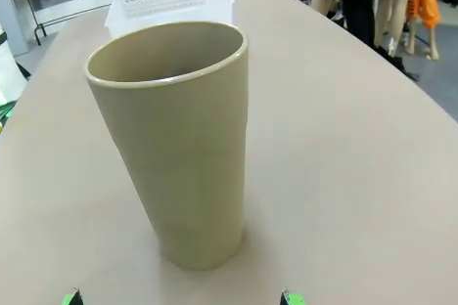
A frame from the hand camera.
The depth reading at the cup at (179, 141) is 0.17 meters.
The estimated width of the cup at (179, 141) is 0.07 meters.
